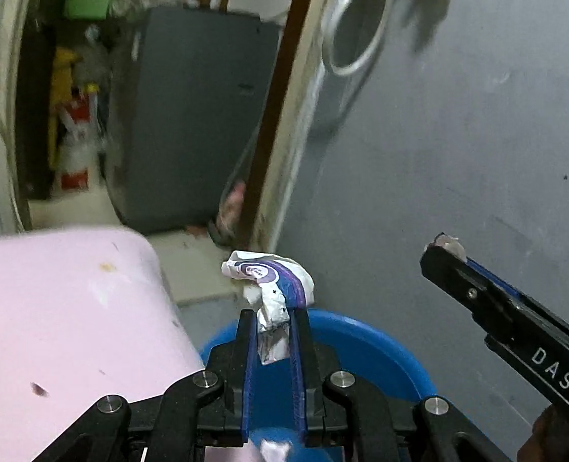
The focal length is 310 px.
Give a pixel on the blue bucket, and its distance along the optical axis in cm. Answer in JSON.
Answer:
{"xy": [375, 353], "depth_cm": 36.5}

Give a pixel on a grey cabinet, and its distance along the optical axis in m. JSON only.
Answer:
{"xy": [187, 115], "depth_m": 0.955}

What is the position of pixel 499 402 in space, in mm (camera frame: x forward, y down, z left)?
(482, 368, -478)

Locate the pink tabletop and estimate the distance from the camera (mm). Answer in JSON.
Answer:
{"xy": [30, 318], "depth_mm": 159}

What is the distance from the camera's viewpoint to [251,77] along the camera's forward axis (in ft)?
3.361

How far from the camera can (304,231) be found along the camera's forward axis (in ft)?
3.212

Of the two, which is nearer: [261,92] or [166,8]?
[166,8]

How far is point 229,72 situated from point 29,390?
1.064 m

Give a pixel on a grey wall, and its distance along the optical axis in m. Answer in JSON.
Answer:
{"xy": [495, 126], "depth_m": 0.482}

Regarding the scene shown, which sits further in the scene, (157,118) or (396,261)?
(157,118)

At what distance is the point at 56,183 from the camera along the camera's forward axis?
1.205 metres

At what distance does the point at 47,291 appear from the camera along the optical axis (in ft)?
0.607

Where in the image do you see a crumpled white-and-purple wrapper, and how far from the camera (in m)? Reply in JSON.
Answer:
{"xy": [273, 290], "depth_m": 0.111}

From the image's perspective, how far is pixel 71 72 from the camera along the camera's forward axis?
3.430 feet

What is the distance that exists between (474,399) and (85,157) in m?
1.724

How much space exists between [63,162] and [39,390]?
1.457 meters

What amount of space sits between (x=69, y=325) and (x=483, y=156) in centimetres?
68.0

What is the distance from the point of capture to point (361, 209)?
0.792 meters

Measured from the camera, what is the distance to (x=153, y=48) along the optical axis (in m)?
0.759

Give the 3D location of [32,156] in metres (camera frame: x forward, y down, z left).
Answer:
(0.993, -0.338, 1.092)

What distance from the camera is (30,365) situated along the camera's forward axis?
5.13 inches

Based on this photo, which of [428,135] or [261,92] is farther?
[261,92]
